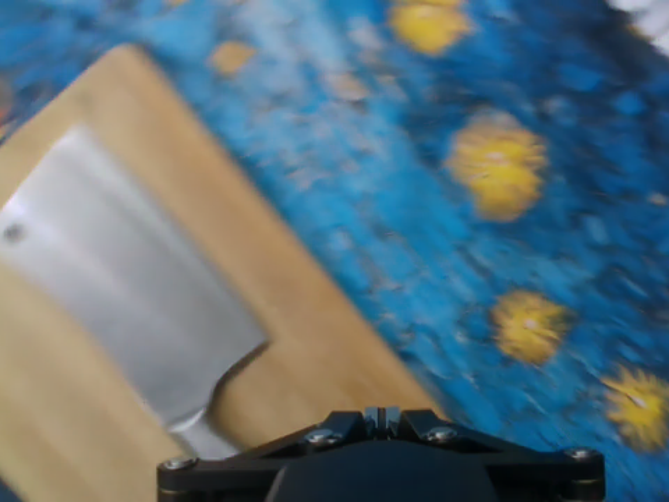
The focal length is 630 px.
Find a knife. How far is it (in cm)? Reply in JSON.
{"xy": [126, 301], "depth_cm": 38.8}
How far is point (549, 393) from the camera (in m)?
0.417
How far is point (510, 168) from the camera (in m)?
0.402
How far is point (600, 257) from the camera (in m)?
0.409
